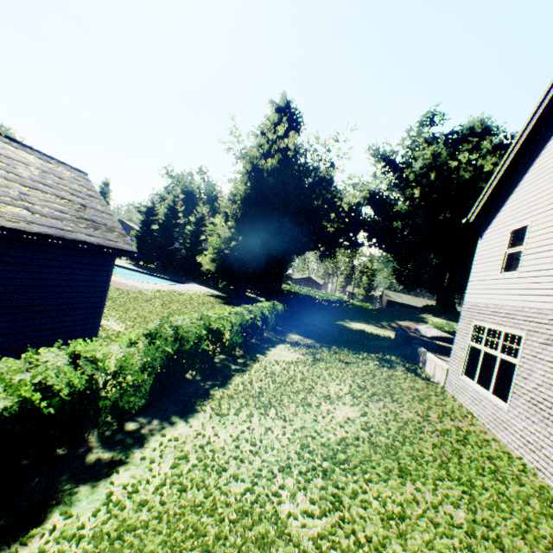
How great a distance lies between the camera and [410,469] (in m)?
5.16

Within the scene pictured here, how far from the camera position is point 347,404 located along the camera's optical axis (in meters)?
7.84

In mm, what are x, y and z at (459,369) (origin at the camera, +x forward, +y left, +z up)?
(10094, -6671, -3391)

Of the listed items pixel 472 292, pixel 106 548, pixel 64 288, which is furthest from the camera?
pixel 472 292

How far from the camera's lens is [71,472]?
165 inches

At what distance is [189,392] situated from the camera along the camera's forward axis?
749cm

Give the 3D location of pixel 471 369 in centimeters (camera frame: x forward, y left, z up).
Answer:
(1071, -755, -360)

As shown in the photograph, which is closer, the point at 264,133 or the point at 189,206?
the point at 264,133

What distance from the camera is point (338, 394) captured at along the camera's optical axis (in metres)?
8.48

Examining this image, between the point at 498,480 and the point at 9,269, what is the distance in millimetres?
10852

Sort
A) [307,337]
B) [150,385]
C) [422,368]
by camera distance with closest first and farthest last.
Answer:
[150,385] < [422,368] < [307,337]

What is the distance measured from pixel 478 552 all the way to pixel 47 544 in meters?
5.25

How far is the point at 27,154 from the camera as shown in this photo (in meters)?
7.84

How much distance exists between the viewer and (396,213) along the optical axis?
4512 cm

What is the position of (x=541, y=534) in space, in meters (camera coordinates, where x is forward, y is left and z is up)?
(4.00, -3.83, -3.73)

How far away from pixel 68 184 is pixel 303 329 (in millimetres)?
17761

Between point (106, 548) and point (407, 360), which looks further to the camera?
point (407, 360)

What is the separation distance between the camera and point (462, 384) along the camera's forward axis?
9.61 m

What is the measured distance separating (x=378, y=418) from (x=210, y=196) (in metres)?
65.7

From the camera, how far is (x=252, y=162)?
30109mm

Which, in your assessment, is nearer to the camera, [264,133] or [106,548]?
[106,548]

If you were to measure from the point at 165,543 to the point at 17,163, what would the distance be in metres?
9.10

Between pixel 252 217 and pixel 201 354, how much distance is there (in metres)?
24.2
